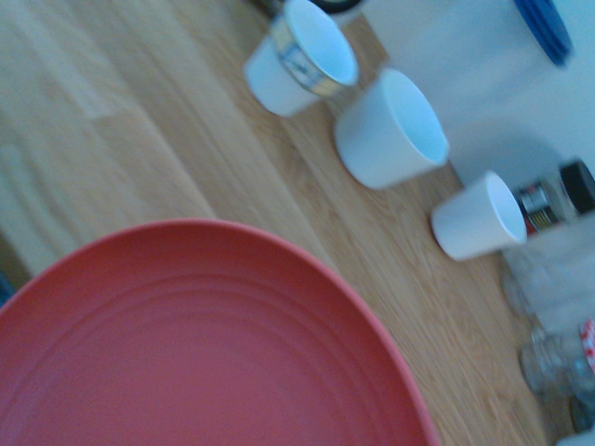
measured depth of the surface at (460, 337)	62 centimetres
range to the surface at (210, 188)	44 centimetres
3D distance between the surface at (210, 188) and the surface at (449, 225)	32 centimetres
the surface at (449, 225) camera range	65 centimetres
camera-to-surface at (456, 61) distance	81 centimetres
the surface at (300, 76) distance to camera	50 centimetres
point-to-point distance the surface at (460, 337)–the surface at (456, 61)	40 centimetres
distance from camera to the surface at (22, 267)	31 centimetres
